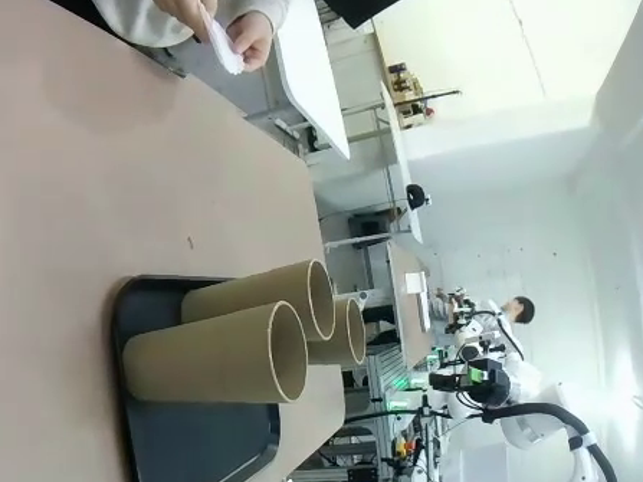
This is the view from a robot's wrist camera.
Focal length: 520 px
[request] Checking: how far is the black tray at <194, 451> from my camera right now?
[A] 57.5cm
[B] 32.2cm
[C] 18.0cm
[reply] A
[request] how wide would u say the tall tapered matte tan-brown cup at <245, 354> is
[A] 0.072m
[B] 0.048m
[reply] A
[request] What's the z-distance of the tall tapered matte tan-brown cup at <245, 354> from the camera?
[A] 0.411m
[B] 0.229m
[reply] A
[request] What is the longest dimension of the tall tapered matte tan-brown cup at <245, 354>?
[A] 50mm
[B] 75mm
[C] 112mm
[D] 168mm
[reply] D
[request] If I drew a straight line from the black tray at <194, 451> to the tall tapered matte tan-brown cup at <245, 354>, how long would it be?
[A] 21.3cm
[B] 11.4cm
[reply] A
